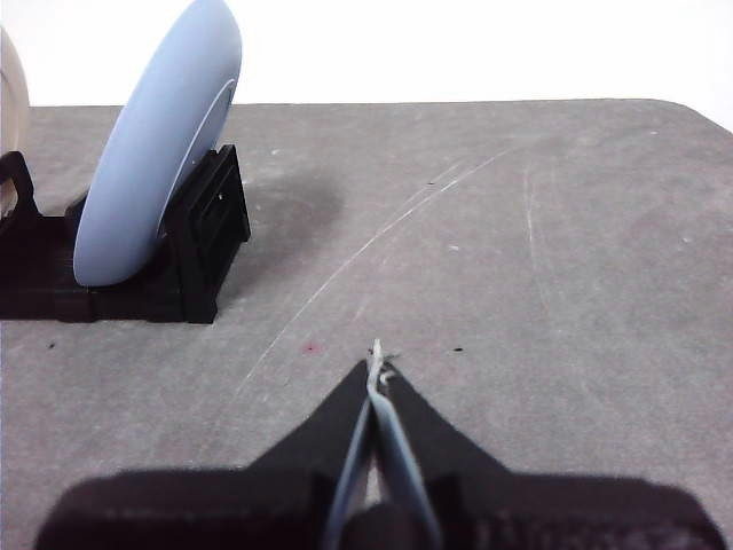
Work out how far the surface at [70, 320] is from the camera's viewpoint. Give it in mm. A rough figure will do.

336 millimetres.

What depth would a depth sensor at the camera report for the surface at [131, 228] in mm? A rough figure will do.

268 millimetres.

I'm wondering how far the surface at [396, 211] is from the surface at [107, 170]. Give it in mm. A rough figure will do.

263 millimetres.

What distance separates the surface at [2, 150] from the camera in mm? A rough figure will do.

375 millimetres.

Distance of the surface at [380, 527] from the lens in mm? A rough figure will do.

101 millimetres.

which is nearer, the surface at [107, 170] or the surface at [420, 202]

The surface at [107, 170].

